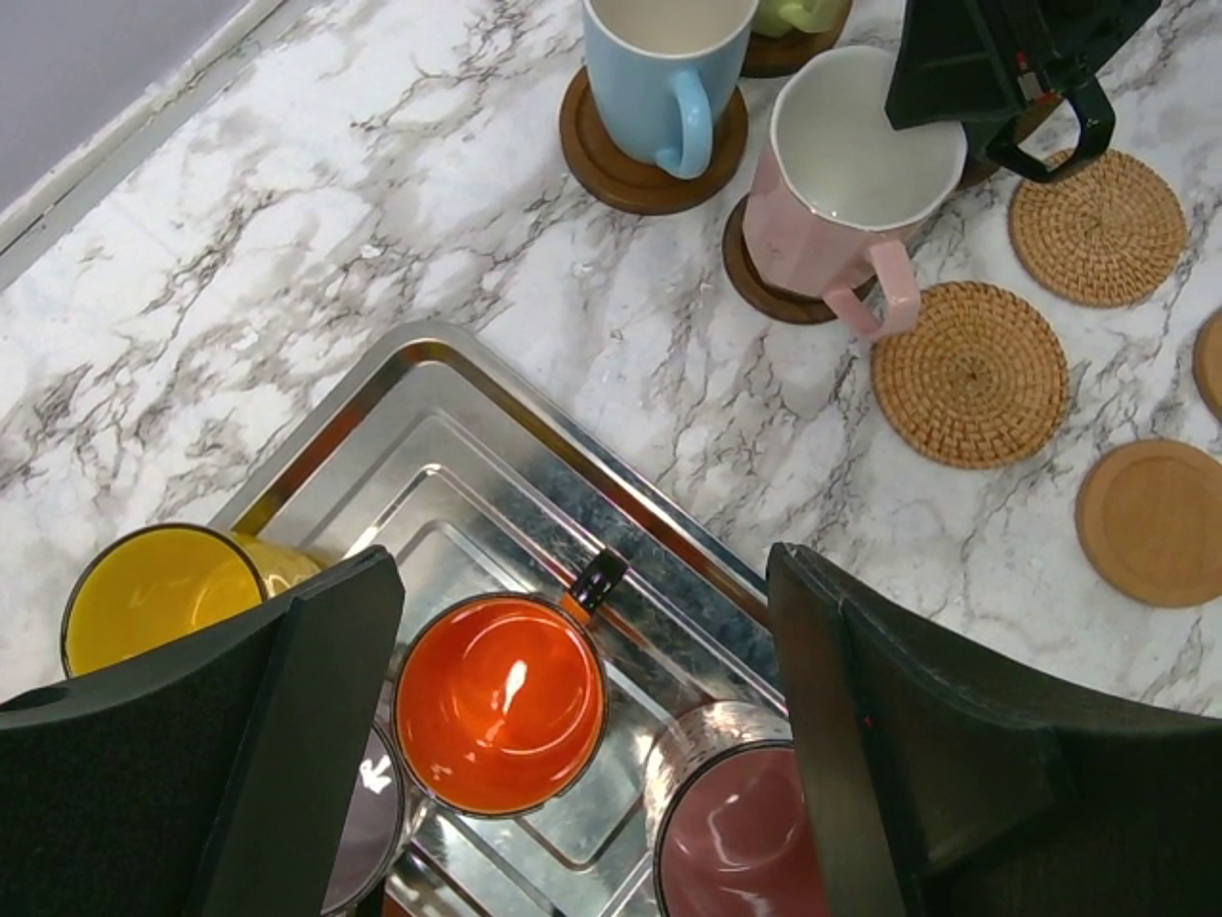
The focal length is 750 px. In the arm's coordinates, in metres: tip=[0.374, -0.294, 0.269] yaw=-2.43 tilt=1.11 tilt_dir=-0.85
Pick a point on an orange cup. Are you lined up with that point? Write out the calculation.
Orange cup: pixel (503, 679)
Where the gripper would land if it went straight down: (608, 613)
Gap right in the image ≈ -0.049 m
Gap up in the image ≈ -0.031 m
Image right, in the arm's axes = (cos(yaw), sin(yaw)) = (cos(-2.43), sin(-2.43)) = (-0.757, -0.653)
Image up, in the arm's axes = (-sin(yaw), cos(yaw)) = (0.653, -0.757)
Move = gap right × image right + gap up × image up = -0.049 × (-0.757, -0.653) + (-0.031) × (0.653, -0.757) = (0.017, 0.055) m
New position = tip + move = (0.374, -0.294) + (0.017, 0.055) = (0.391, -0.239) m
Length of the move = √(0.017² + 0.055²) = 0.058 m
Lined up (within 0.02 m)? 0.058 ≥ 0.02, so no
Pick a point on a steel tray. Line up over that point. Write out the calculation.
Steel tray: pixel (434, 457)
Where the gripper would land if it went straight down: (608, 613)
Gap right in the image ≈ -0.095 m
Gap up in the image ≈ 0.083 m
Image right, in the arm's axes = (cos(yaw), sin(yaw)) = (cos(-2.43), sin(-2.43)) = (-0.757, -0.653)
Image up, in the arm's axes = (-sin(yaw), cos(yaw)) = (0.653, -0.757)
Move = gap right × image right + gap up × image up = -0.095 × (-0.757, -0.653) + 0.083 × (0.653, -0.757) = (0.126, -0.001) m
New position = tip + move = (0.374, -0.294) + (0.126, -0.001) = (0.500, -0.295) m
Length of the move = √(0.126² + (-0.001)²) = 0.126 m
Lined up already (within 0.02 m)? 0.126 ≥ 0.02, so no
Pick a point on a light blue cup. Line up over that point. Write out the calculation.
Light blue cup: pixel (663, 58)
Where the gripper would land if it went straight down: (608, 613)
Gap right in the image ≈ 0.027 m
Gap up in the image ≈ 0.233 m
Image right, in the arm's axes = (cos(yaw), sin(yaw)) = (cos(-2.43), sin(-2.43)) = (-0.757, -0.653)
Image up, in the arm's axes = (-sin(yaw), cos(yaw)) = (0.653, -0.757)
Move = gap right × image right + gap up × image up = 0.027 × (-0.757, -0.653) + 0.233 × (0.653, -0.757) = (0.132, -0.194) m
New position = tip + move = (0.374, -0.294) + (0.132, -0.194) = (0.506, -0.488) m
Length of the move = √(0.132² + (-0.194)²) = 0.235 m
Lined up already (within 0.02 m)? 0.235 ≥ 0.02, so no
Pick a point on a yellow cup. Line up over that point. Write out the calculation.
Yellow cup: pixel (167, 581)
Where the gripper would land if it went straight down: (608, 613)
Gap right in the image ≈ -0.206 m
Gap up in the image ≈ 0.012 m
Image right, in the arm's axes = (cos(yaw), sin(yaw)) = (cos(-2.43), sin(-2.43)) = (-0.757, -0.653)
Image up, in the arm's axes = (-sin(yaw), cos(yaw)) = (0.653, -0.757)
Move = gap right × image right + gap up × image up = -0.206 × (-0.757, -0.653) + 0.012 × (0.653, -0.757) = (0.164, 0.125) m
New position = tip + move = (0.374, -0.294) + (0.164, 0.125) = (0.538, -0.169) m
Length of the move = √(0.164² + 0.125²) = 0.206 m
Lined up already (within 0.02 m)? 0.206 ≥ 0.02, so no
